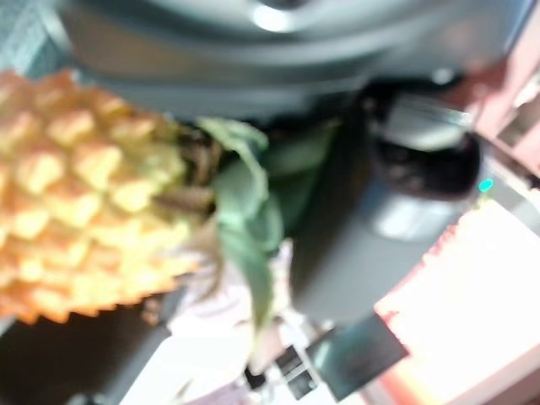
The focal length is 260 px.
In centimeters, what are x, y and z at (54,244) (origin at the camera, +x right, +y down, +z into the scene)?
(-8.9, 1.3, 10.0)

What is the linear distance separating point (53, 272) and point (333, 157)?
120mm

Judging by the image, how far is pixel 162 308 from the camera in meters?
0.160

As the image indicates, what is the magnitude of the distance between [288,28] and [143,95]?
3.5 cm

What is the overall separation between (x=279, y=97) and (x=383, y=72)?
2.2 centimetres

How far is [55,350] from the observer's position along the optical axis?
0.143 m

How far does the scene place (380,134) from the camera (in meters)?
0.053

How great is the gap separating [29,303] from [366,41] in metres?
0.156

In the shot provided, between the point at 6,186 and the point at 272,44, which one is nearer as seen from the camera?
the point at 272,44

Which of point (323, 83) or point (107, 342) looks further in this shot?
point (107, 342)

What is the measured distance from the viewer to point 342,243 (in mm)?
63

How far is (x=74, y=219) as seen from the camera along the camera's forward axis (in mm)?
98

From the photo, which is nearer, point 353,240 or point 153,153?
point 353,240

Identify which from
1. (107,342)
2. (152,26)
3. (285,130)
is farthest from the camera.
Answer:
(107,342)

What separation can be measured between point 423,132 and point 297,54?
0.029 meters

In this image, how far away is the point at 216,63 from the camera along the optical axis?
0.049 meters

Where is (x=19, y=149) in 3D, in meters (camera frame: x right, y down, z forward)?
(-0.101, -0.024, 0.097)

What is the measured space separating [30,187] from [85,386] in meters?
0.114

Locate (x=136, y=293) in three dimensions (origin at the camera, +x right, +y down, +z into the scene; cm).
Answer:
(-7.3, 4.1, 12.7)

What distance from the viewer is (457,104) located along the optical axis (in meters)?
0.049

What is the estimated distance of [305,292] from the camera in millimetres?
84

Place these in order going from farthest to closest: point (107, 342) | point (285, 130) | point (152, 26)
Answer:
point (107, 342) → point (285, 130) → point (152, 26)

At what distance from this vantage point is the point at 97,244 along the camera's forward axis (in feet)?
0.342
